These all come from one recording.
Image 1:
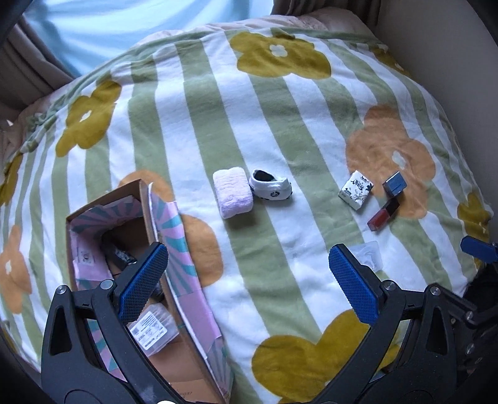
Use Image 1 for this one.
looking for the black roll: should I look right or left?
Left
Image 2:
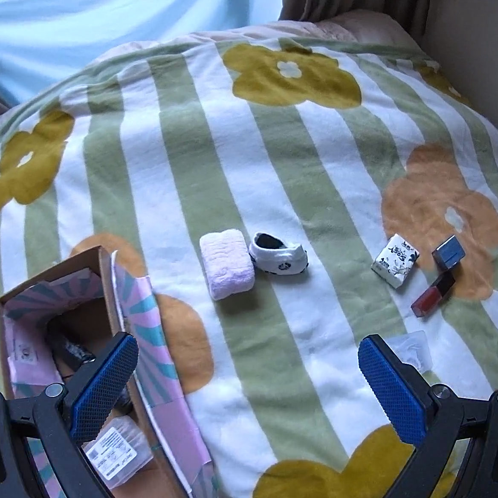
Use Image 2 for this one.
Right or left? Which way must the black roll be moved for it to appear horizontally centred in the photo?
Right
